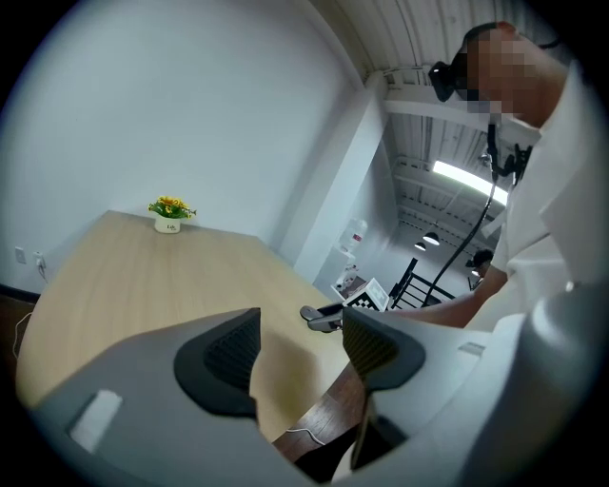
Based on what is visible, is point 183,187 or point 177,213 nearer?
point 177,213

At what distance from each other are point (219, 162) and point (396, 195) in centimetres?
380.8

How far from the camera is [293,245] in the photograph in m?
1.34

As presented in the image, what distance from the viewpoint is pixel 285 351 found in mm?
327

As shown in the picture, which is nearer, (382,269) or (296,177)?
(296,177)

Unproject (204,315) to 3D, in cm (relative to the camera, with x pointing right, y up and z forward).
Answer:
(-26.7, -19.5, 31.1)

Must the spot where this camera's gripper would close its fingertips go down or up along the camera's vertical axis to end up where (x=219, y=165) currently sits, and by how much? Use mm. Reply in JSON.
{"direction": "up", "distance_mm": 521}

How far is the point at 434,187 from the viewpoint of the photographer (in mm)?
2038

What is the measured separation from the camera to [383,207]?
2.86 metres

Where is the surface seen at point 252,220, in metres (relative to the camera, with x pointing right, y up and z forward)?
(-0.410, 0.173, 1.083)

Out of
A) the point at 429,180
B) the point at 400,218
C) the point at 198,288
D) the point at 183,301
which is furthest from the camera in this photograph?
the point at 400,218

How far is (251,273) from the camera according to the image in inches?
24.43

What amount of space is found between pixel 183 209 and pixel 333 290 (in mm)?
1755

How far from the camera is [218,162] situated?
72.1cm

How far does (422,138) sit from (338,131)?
1463mm

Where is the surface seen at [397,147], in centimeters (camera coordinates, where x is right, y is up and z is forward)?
(160.4, 164.1, 197.6)

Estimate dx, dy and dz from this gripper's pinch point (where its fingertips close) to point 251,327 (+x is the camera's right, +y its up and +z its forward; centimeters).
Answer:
(-4.1, 0.0, -3.1)

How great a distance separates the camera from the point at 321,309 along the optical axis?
41.3 centimetres

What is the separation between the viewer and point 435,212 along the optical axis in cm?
285.7

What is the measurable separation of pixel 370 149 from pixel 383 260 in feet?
11.51

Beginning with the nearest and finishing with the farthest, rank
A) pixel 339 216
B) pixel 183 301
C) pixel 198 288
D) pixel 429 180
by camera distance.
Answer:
1. pixel 183 301
2. pixel 198 288
3. pixel 339 216
4. pixel 429 180

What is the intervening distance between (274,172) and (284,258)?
78.1cm

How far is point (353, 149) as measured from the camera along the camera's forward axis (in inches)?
46.28

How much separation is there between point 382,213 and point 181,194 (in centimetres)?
338.9

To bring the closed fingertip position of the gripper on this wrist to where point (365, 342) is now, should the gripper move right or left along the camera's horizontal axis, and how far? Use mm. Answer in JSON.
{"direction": "right", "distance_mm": 26}

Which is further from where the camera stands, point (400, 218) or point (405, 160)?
point (400, 218)

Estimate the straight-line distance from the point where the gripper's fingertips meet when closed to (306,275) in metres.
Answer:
1.46
